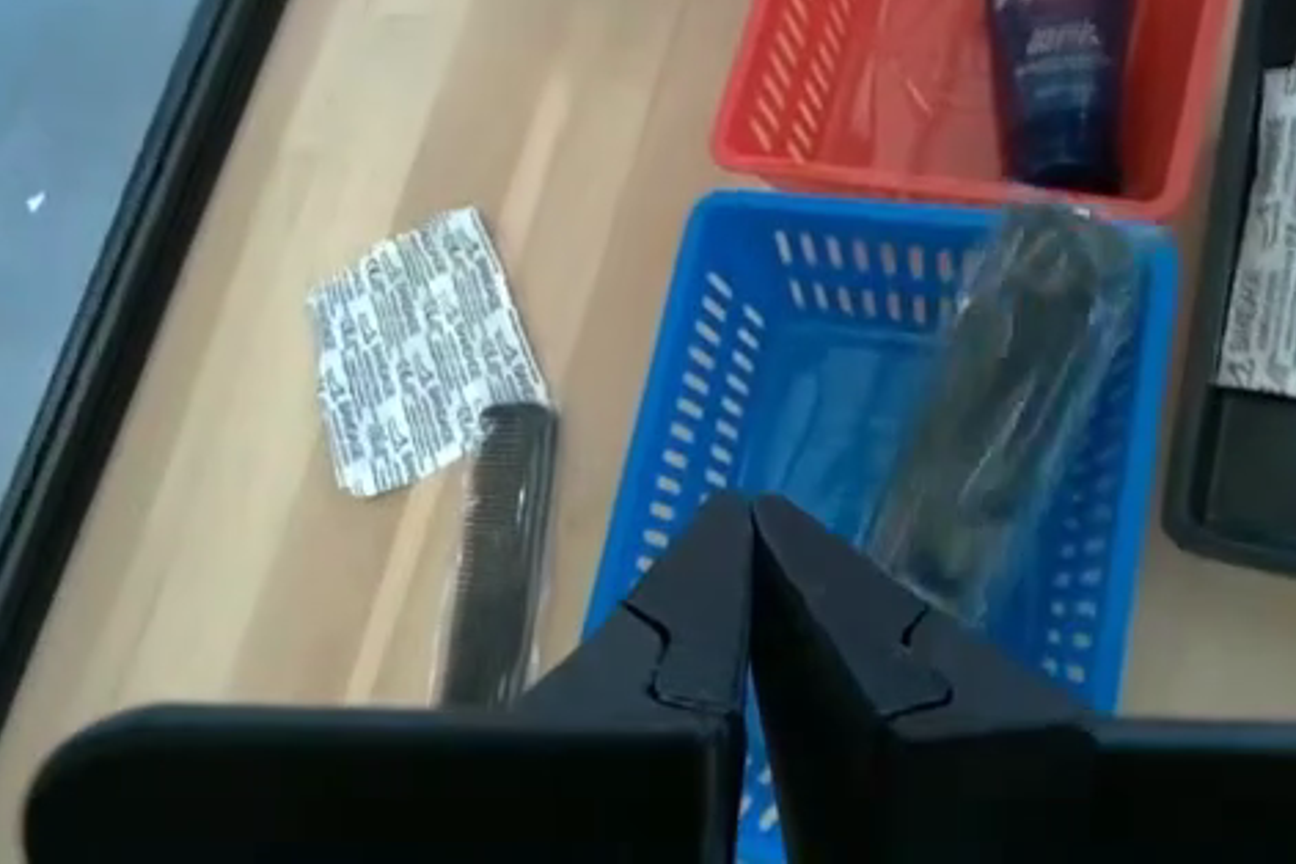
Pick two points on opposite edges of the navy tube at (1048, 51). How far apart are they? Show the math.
True size ≈ 3.6 cm
Opposite edges: (992, 47), (1124, 57)
Size in pixels = sqrt((1124 - 992)^2 + (57 - 47)^2) = 132 px
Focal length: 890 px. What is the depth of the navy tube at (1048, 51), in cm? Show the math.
Depth = focal length * true size / size in pixels = 890 * 3.6 / 132 = 24.3 cm
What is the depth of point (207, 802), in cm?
3.6
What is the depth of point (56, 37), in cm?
192.4
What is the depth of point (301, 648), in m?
0.306
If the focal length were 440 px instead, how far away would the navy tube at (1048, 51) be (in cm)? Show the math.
Depth = focal length * true size / size in pixels = 440 * 3.6 / 132 = 12.0 cm
